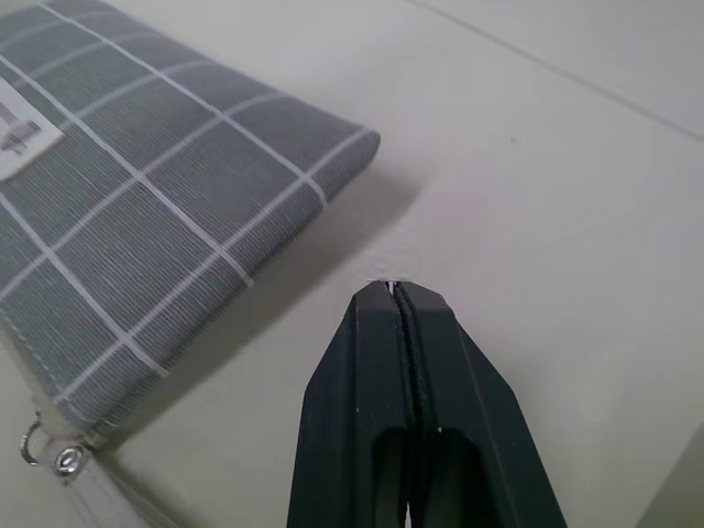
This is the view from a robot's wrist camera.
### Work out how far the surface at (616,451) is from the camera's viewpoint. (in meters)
~0.113 m

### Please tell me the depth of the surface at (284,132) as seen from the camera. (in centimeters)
~15.0 cm

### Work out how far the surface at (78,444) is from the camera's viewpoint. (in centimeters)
~11.7 cm

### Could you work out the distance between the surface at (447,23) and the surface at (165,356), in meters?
~0.220 m

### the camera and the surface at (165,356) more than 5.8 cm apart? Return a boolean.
True

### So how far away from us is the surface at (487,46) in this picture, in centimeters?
~22.1 cm

